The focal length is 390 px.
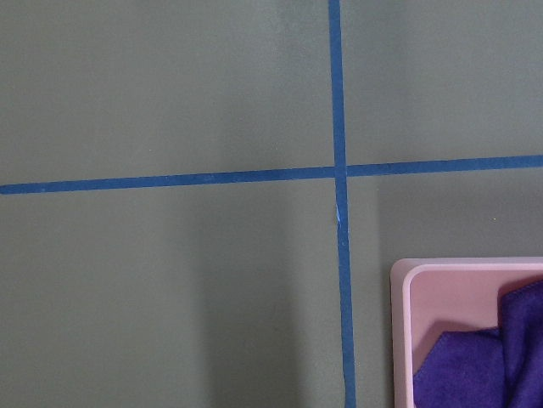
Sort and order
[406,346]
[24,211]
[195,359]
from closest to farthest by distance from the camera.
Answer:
[406,346] < [195,359] < [24,211]

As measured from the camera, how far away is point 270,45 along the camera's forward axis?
36.0 centimetres

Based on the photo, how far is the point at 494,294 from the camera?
12.94 inches

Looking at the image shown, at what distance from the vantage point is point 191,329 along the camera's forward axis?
366 mm

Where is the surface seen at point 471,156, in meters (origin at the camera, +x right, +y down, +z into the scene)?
(0.171, -0.039, 0.337)

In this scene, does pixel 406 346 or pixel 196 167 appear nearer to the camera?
pixel 406 346

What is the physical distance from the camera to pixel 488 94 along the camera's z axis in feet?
1.101

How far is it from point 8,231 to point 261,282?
26.0 cm

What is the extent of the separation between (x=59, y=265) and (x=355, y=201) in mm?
291

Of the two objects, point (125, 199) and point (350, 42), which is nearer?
point (350, 42)

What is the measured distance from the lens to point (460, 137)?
0.338m

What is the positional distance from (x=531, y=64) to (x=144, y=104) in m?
0.346

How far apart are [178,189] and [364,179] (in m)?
0.171

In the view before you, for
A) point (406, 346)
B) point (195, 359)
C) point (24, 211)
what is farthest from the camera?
point (24, 211)

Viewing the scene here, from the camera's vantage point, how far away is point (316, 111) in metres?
0.354

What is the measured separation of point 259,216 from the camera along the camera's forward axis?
35.9 cm

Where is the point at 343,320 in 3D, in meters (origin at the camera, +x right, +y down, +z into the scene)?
(0.063, 0.105, 0.348)

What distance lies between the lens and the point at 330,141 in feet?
1.155

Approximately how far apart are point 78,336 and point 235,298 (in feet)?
0.527

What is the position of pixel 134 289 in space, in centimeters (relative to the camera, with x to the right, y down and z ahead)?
(-13.1, 8.2, 37.4)

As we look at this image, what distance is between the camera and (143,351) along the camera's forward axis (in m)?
0.371

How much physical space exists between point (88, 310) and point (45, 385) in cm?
8.8
